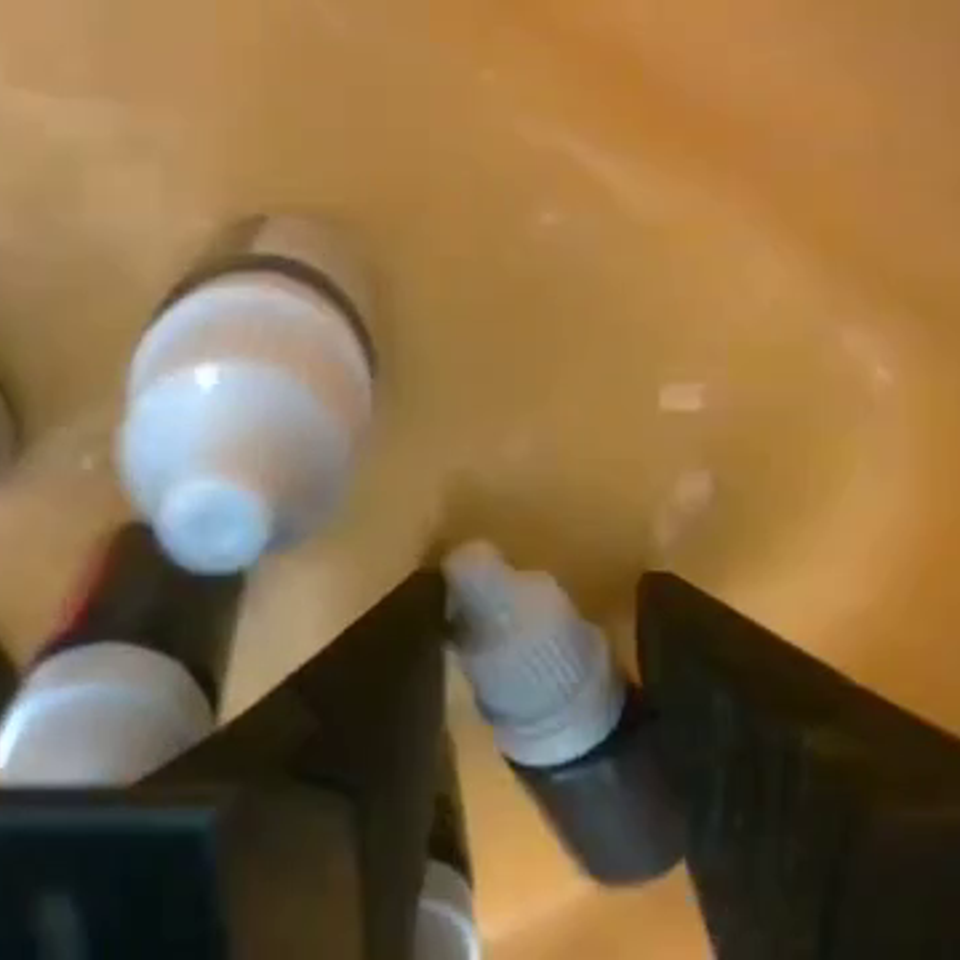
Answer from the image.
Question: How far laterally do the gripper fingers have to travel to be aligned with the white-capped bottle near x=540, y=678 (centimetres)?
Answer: Left 0.3 cm

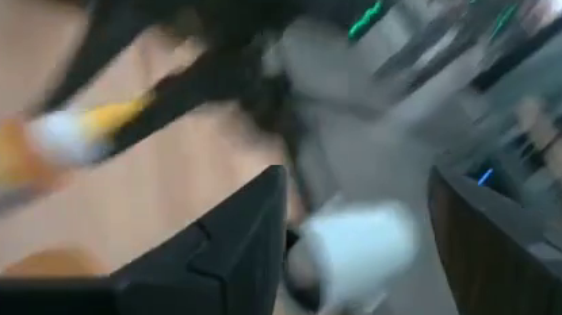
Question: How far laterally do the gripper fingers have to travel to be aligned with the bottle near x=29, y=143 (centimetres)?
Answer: Left 12.7 cm

